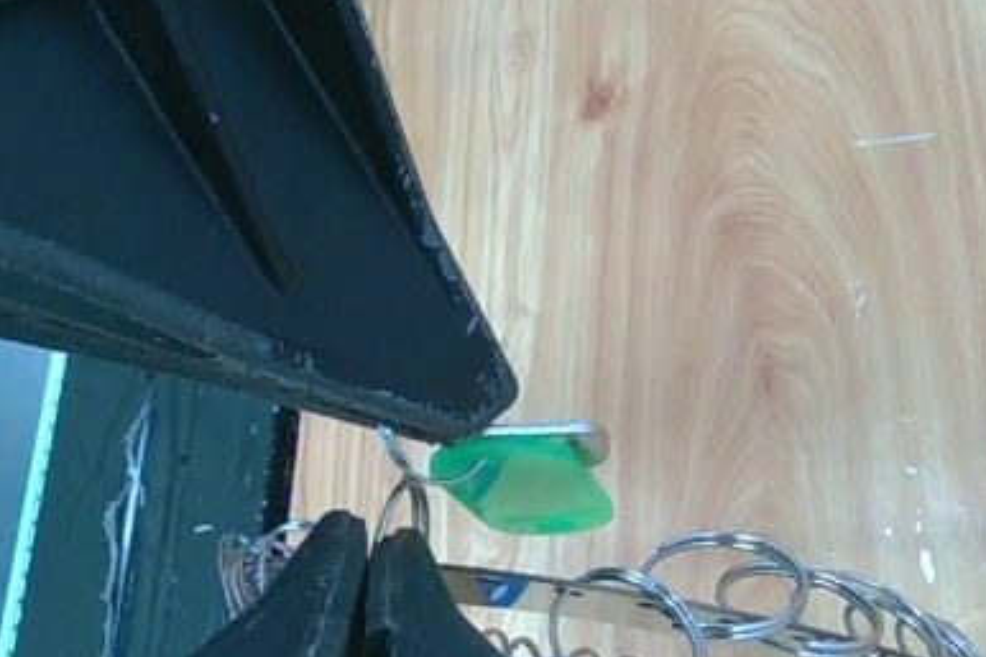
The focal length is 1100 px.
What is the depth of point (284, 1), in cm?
13.6
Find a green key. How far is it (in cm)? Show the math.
Position in the image: (512, 471)
Endpoints: (443, 485), (594, 478)
Size in the image = √((594 − 443)² + (485 − 478)²) = 151 px
True size ≈ 2.3 cm
Depth = focal length × true size ÷ size in the image = 1100 × 2.3 ÷ 151 = 16.8 cm
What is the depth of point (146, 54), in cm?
12.5
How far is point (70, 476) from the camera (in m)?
0.461
